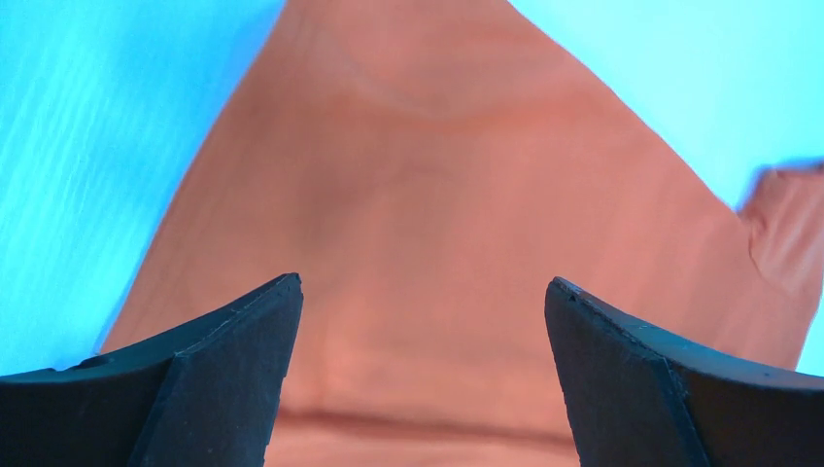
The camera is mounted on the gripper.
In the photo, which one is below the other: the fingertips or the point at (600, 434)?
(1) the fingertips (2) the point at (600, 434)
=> (2) the point at (600, 434)
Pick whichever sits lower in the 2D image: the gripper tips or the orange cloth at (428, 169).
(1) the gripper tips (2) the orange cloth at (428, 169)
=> (1) the gripper tips
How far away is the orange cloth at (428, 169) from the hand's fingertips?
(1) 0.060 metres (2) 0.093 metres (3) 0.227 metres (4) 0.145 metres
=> (2) 0.093 metres
